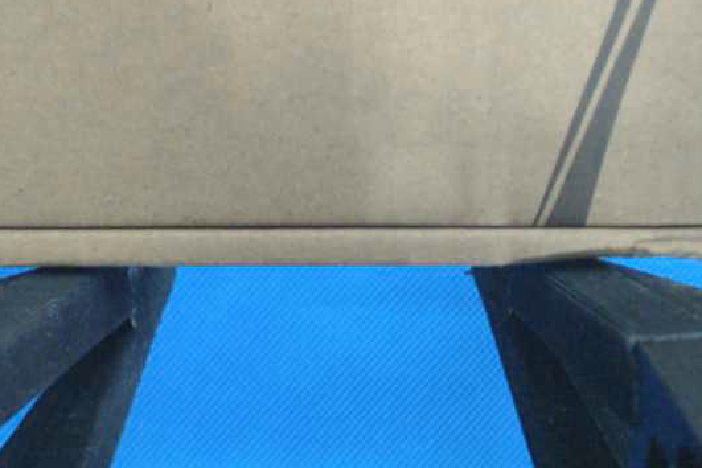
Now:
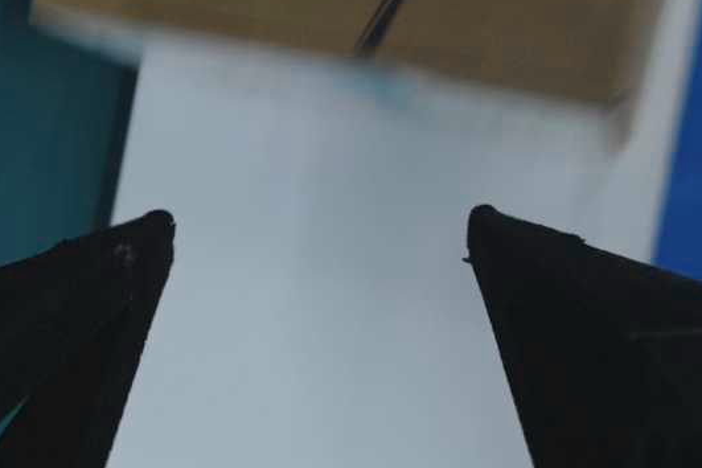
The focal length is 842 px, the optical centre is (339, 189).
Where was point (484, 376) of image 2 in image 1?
out of view
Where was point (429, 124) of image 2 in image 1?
out of view
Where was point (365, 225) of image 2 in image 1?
out of view
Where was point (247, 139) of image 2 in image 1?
out of view
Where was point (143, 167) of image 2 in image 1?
out of view
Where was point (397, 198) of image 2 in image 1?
out of view
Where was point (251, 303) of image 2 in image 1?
out of view
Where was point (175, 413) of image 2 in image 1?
out of view
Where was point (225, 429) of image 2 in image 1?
out of view
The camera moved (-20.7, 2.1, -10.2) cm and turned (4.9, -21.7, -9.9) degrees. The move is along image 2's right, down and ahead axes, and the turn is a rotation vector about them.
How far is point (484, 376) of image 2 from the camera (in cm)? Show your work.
Same point in image 1: out of view, so can't triangulate
Estimated depth: about 35.4 cm
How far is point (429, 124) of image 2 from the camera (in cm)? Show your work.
Same point in image 1: out of view, so can't triangulate
Estimated depth: about 35.2 cm
